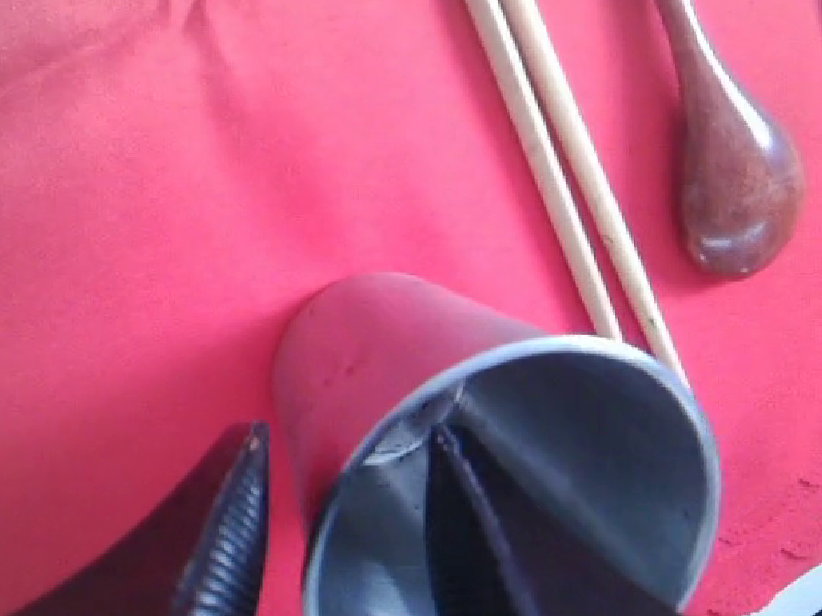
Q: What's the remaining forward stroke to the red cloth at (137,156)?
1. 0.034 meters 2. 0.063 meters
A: 2
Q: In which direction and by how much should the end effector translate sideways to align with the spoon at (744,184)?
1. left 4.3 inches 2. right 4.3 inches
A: 2
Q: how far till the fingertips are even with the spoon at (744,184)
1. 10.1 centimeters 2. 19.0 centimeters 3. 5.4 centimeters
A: 1
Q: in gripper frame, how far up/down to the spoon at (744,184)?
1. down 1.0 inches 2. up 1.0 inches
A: 2
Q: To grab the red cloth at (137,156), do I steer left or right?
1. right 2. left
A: 2
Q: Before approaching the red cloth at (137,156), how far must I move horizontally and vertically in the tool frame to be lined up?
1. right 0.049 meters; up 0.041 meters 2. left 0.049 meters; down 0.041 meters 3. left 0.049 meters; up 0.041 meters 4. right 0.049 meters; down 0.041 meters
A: 3
